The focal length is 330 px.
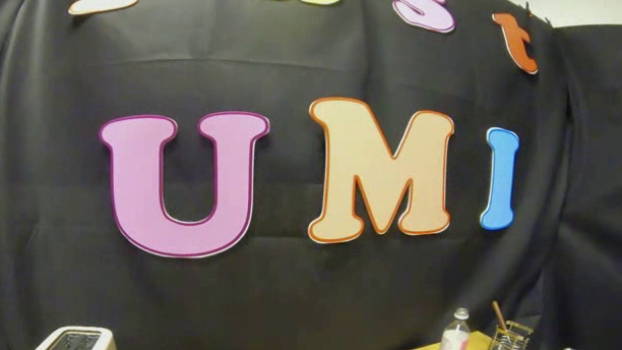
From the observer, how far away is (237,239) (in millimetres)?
545

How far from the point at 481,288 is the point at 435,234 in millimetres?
244

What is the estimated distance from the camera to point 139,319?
19.30 inches

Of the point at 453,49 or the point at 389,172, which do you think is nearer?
the point at 389,172

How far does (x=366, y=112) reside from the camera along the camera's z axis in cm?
61.1

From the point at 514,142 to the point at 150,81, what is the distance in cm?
88.0

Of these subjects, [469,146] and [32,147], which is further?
[469,146]

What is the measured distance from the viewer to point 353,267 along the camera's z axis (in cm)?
61.1

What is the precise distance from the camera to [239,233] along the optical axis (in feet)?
1.792

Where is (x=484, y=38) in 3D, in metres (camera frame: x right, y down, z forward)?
(0.508, -0.475, 0.771)

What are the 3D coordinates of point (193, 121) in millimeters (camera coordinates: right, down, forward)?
(-200, -112, 537)

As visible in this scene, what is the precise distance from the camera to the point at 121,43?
0.516 meters

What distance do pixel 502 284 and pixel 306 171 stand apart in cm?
65.1

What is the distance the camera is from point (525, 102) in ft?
2.694

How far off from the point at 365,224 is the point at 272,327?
291 millimetres

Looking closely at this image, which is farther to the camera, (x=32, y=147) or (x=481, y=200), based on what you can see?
(x=481, y=200)

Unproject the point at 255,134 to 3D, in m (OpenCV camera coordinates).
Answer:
(-0.094, -0.081, 0.557)

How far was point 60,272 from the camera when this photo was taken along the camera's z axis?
0.451 meters

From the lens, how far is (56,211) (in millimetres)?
460

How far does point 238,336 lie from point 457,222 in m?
0.564

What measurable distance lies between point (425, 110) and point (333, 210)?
1.066 feet
